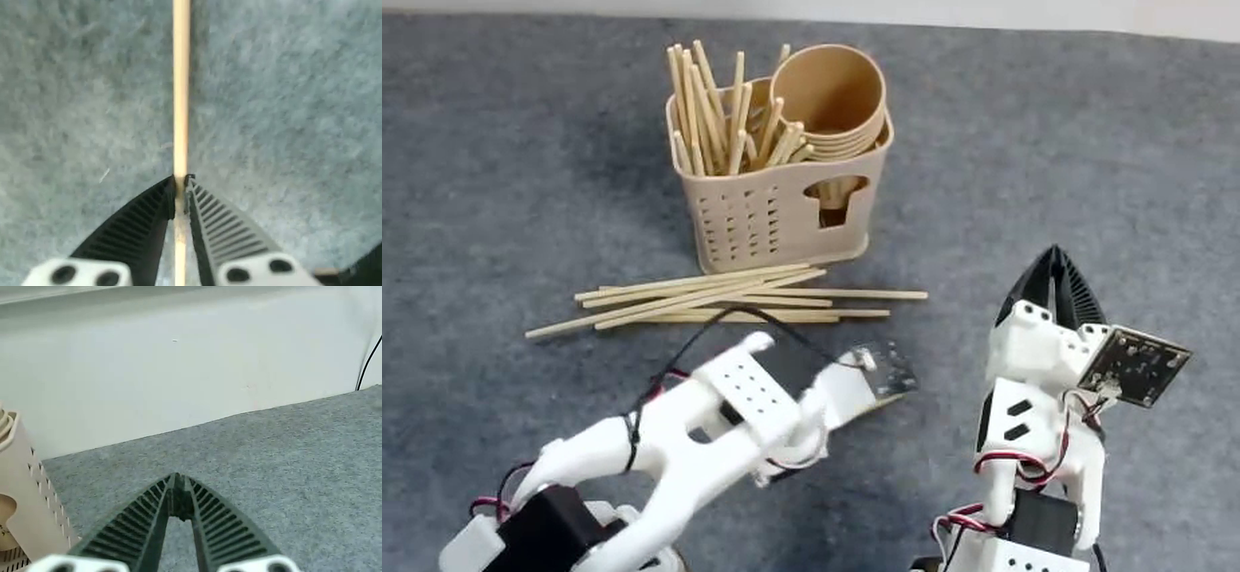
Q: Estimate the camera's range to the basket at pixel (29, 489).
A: I'd say 197 mm.
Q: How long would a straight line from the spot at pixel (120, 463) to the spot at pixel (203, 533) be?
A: Roughly 354 mm.
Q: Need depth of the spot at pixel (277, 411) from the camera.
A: Its depth is about 501 mm.
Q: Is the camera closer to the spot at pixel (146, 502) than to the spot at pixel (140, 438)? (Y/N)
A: Y
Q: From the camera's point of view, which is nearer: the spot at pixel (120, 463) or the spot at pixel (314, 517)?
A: Should be the spot at pixel (314, 517).
